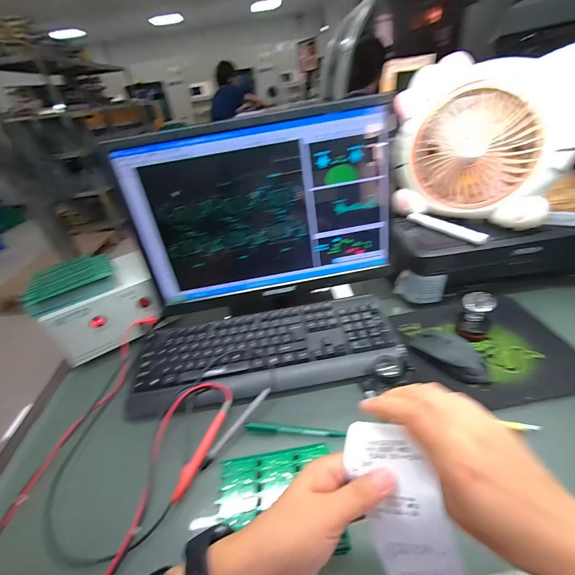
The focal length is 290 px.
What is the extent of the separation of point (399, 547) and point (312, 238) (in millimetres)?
410

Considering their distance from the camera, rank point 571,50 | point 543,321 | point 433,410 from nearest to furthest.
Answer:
point 433,410, point 571,50, point 543,321

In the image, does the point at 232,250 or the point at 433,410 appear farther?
the point at 232,250

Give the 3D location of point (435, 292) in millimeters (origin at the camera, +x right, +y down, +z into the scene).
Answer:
(277, 9, 550)

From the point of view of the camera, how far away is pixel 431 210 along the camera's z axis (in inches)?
22.72

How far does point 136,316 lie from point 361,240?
1.481ft

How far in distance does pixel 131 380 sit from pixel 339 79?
9.063 ft

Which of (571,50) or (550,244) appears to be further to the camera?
(550,244)

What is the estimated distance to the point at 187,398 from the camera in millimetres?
438

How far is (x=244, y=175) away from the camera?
483mm

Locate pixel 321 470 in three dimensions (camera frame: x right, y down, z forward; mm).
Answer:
(26, 141, 227)

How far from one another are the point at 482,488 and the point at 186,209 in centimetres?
48.4

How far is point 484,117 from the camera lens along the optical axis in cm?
47.4

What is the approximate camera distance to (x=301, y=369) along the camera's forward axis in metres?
0.457

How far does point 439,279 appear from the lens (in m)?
0.536

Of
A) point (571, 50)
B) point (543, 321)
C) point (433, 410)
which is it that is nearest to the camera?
point (433, 410)

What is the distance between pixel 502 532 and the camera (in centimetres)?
17.6

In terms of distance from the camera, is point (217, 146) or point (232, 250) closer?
point (217, 146)

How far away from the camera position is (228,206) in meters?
0.485

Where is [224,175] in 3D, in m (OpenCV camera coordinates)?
(-0.102, -0.181, 0.473)

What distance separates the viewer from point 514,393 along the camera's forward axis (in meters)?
0.400

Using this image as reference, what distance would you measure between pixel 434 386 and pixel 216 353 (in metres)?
0.345

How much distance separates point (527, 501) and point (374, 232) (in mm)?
413
